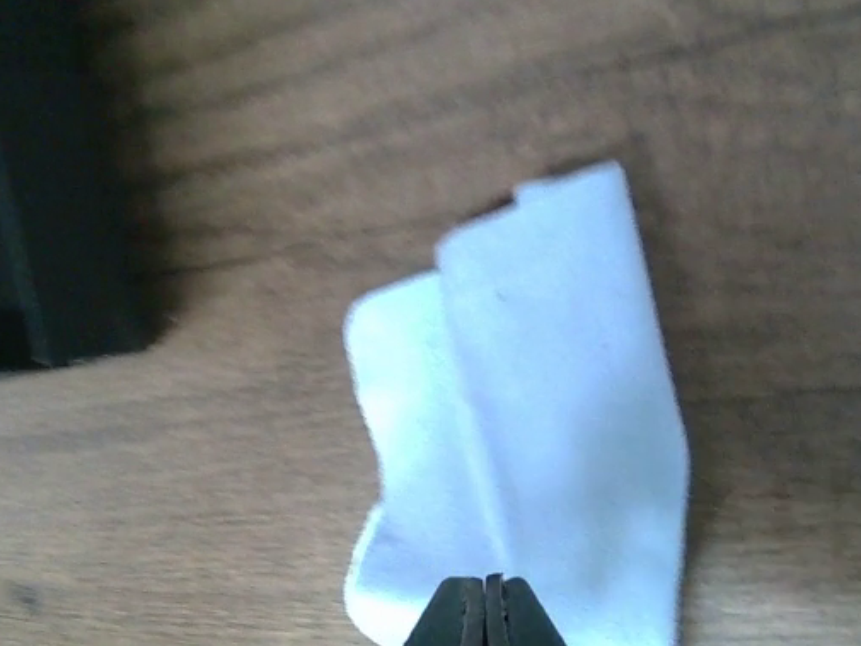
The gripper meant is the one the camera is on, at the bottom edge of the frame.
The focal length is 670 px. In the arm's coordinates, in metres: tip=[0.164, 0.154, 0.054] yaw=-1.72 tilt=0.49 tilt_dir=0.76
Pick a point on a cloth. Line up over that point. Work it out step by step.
Cloth: pixel (515, 394)
Going straight down, the gripper lands at: (552, 534)
Gap right in the image ≈ -0.007 m
Gap up in the image ≈ 0.027 m
Image right, in the arm's axes = (cos(yaw), sin(yaw)) = (cos(-1.72), sin(-1.72)) = (-0.149, -0.989)
Image up, in the arm's axes = (-sin(yaw), cos(yaw)) = (0.989, -0.149)
Move = gap right × image right + gap up × image up = -0.007 × (-0.149, -0.989) + 0.027 × (0.989, -0.149) = (0.028, 0.003) m
Target = tip + move = (0.164, 0.154) + (0.028, 0.003) = (0.192, 0.157) m
Distance to move = √(0.028² + 0.003²) = 0.028 m
Lined up to begin with (within 0.02 m)? 0.028 ≥ 0.02, so no
